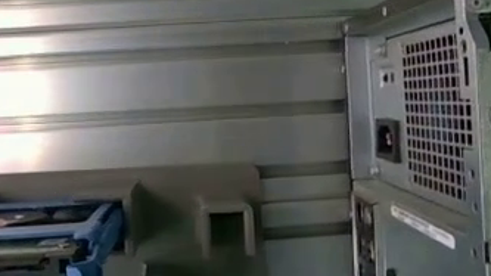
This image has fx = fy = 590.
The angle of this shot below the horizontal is 83 deg.
